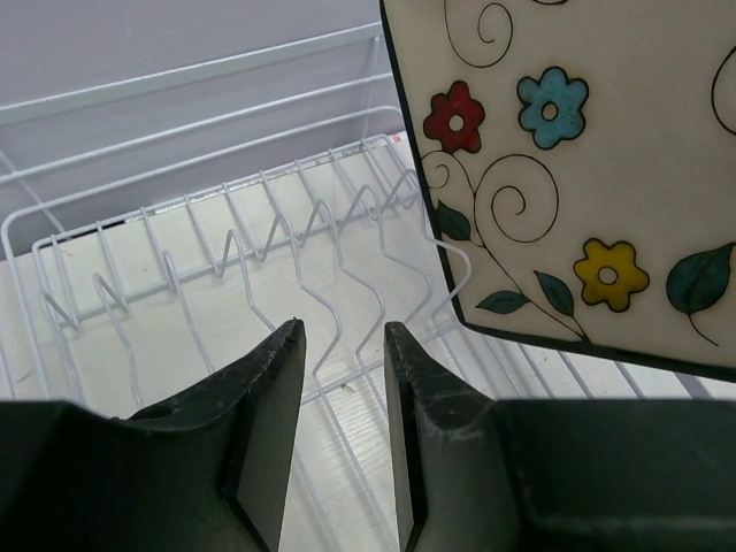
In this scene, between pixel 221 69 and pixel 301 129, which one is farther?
pixel 301 129

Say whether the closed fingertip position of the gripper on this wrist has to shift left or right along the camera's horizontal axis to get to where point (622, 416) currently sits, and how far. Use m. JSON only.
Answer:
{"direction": "right", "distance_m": 0.025}

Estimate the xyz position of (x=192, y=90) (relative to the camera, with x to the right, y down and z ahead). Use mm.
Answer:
(-100, -114, 269)

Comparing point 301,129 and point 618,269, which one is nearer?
point 618,269

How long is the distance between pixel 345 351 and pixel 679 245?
7.86 inches

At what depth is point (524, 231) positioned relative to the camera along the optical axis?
0.804ft

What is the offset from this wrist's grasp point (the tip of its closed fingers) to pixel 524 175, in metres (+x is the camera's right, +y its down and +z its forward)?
(0.091, -0.071, 0.082)

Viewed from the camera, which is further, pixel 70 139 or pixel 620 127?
pixel 70 139

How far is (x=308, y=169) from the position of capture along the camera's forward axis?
360mm

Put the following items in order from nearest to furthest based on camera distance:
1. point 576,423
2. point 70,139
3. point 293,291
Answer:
point 576,423 → point 70,139 → point 293,291

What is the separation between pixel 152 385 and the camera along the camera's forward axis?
0.920 ft

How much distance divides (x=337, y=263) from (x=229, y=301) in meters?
0.08

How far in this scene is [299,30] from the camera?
10.66 inches

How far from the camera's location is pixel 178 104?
27.3 centimetres

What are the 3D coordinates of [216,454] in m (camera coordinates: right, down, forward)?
(-0.022, 0.026, 0.068)

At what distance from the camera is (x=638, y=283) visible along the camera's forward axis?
208 millimetres

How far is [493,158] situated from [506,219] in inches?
1.35

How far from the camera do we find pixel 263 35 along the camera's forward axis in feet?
0.86

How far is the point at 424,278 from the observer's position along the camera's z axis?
34.2cm

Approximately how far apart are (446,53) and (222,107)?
0.477 feet

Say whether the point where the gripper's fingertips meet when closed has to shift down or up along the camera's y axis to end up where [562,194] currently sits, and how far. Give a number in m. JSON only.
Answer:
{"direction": "up", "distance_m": 0.059}

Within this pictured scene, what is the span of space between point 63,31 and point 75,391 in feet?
0.64

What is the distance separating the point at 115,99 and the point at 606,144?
0.837 ft

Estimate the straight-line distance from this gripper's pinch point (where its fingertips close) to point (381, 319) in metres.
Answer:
0.17

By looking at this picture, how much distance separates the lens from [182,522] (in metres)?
0.06

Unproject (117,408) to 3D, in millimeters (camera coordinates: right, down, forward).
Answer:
(-146, 78, 271)

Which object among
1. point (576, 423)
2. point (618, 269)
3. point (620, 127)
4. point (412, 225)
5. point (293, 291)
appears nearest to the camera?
point (576, 423)
